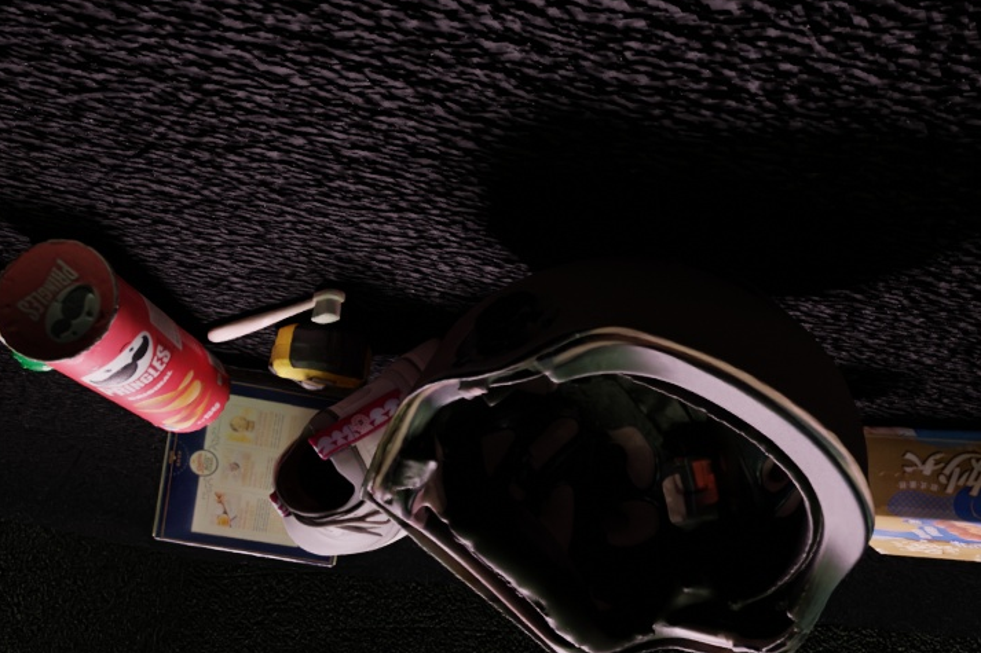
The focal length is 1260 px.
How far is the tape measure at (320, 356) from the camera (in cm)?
85.2
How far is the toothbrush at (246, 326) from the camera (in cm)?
81.4
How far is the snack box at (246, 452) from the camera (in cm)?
100.2
